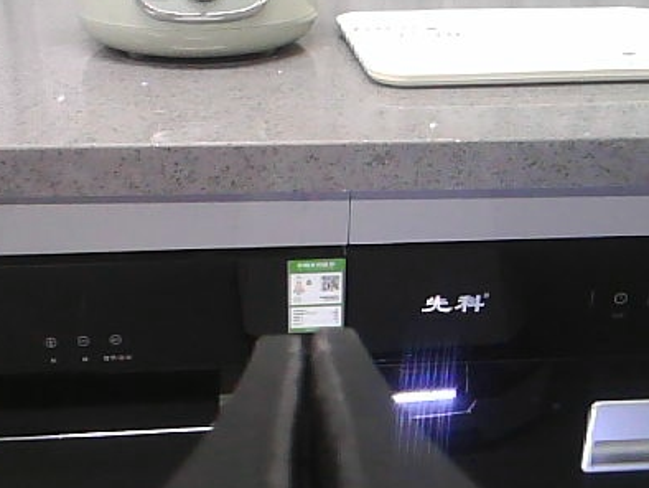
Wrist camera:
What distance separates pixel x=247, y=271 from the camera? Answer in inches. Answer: 25 inches
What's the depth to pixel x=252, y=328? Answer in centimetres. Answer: 66 centimetres
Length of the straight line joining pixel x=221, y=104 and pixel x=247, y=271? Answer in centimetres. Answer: 14 centimetres
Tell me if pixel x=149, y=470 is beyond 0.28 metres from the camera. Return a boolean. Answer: True
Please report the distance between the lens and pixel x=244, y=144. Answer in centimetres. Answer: 57 centimetres
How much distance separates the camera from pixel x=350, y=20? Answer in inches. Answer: 36 inches
